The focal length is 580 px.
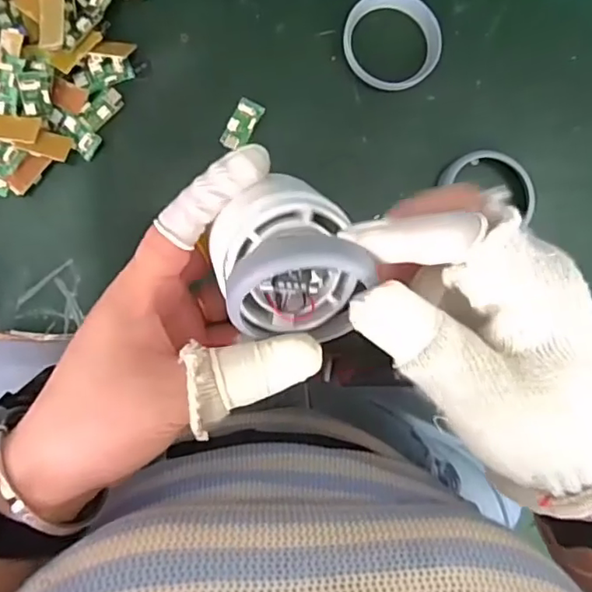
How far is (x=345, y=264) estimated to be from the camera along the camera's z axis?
210 millimetres

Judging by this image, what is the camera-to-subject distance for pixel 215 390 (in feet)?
0.728

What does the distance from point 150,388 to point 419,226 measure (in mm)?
119

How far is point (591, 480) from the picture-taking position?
22.7cm

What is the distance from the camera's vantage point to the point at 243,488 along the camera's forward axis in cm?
32.7

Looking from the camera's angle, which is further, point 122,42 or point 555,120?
point 555,120

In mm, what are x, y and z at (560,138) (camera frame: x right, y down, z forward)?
(167, -100, 365)

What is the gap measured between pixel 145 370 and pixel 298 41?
0.231 m

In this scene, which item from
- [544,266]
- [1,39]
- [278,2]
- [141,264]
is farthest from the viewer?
[278,2]

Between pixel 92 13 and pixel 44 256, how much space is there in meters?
0.141

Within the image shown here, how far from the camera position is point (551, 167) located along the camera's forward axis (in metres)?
0.363

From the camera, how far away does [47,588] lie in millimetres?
220

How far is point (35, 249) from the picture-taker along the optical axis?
1.074 feet

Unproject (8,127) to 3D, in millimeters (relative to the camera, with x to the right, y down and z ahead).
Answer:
(-160, -94, 317)

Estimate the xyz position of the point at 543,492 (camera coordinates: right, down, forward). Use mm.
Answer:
(97, 77, 235)

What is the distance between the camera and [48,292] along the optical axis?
322 mm

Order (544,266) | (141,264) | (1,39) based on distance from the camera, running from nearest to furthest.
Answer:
(544,266) → (141,264) → (1,39)

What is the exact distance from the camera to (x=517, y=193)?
35.6cm

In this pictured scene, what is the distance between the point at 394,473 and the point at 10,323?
235 mm

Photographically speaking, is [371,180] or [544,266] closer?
[544,266]

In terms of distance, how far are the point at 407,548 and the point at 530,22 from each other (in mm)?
326

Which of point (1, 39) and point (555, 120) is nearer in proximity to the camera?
point (1, 39)

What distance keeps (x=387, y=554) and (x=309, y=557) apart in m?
0.031
